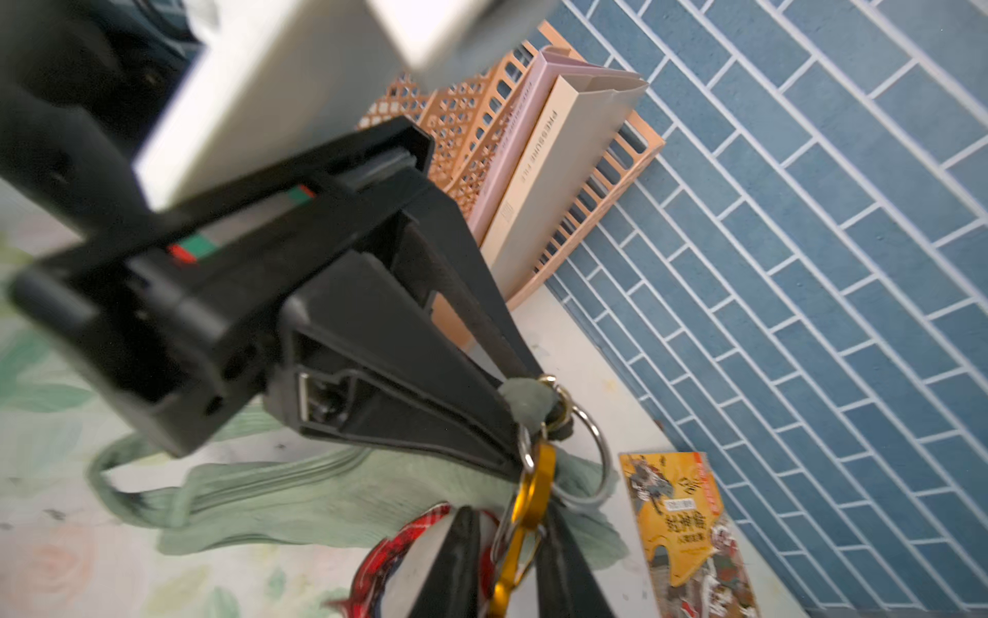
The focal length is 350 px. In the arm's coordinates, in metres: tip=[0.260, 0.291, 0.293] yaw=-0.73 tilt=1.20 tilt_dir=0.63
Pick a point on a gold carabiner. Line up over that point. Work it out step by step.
Gold carabiner: at (526, 514)
Where the gripper would land: (501, 518)
Error right in the image ≈ 0.001 m
Error up in the image ≈ -0.001 m
Image right, in the arm's axes = (cos(yaw), sin(yaw)) = (cos(-0.73), sin(-0.73)) = (0.745, -0.667)
Image up, in the arm's axes = (-sin(yaw), cos(yaw)) = (0.667, 0.745)
Move = error right × image right + error up × image up = 0.001 × (0.745, -0.667) + (-0.001) × (0.667, 0.745) = (0.000, -0.001) m
Goal = tip + move = (0.260, 0.291) + (0.000, -0.001) = (0.260, 0.290) m
Length of the move = √(0.000² + (-0.001)²) = 0.001 m
Lined up to begin with (within 0.02 m)? 0.001 < 0.02, so yes
